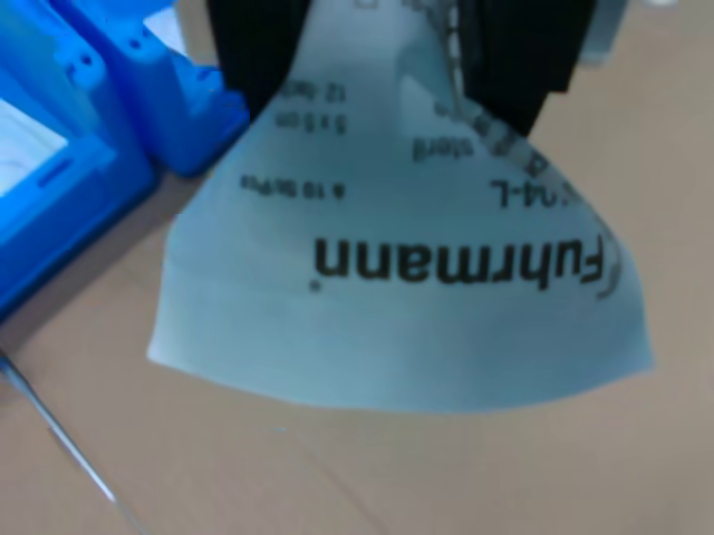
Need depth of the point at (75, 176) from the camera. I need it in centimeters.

About 34.5 cm.

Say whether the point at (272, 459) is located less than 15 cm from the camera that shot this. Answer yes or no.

No.

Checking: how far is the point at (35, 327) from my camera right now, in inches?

About 14.6 in.

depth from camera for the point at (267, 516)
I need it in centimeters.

About 31.1 cm.

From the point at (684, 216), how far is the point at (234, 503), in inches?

About 10.6 in.

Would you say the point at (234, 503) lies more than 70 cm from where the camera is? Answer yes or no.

No.

